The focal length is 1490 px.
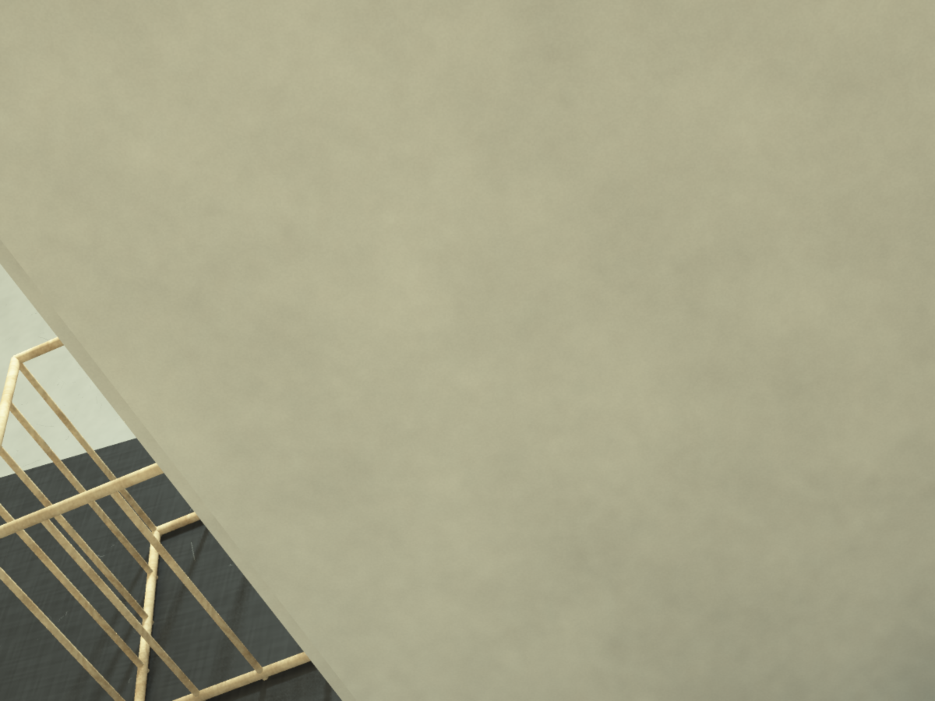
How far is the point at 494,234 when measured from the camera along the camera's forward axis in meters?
0.483

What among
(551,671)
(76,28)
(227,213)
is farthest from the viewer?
(551,671)

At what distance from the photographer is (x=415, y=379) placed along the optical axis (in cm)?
52.3

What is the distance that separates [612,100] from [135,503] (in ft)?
2.667

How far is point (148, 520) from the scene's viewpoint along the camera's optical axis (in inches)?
46.83

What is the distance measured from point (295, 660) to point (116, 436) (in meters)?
1.560

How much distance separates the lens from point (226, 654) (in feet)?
3.510

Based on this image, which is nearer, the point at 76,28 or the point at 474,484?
the point at 76,28

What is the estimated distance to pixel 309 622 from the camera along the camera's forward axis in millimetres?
608

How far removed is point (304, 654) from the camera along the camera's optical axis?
1025 mm

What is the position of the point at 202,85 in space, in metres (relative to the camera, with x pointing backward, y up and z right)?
(-0.448, 0.080, -0.080)

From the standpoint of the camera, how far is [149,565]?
1166 millimetres

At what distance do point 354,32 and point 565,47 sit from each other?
0.062 metres

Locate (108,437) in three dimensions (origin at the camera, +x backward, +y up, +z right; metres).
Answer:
(-2.519, -0.147, -0.606)

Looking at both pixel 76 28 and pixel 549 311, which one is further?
pixel 549 311

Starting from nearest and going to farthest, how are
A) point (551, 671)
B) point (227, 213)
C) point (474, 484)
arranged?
point (227, 213), point (474, 484), point (551, 671)

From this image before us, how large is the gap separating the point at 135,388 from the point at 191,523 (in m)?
0.687

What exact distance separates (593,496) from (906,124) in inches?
7.25

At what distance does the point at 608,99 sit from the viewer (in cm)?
45.1

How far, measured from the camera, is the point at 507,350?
515 millimetres

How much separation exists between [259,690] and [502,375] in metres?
0.578

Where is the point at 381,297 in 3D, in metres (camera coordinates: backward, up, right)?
(-0.500, 0.018, -0.029)
